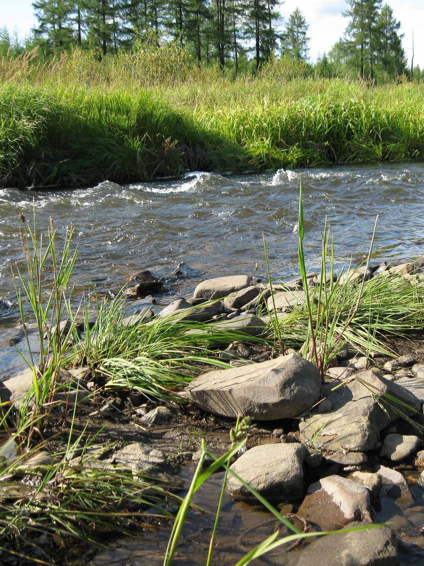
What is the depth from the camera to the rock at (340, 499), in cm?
169.5
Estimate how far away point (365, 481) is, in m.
1.81
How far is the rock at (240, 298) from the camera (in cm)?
354.5
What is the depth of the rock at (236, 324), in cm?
283.6
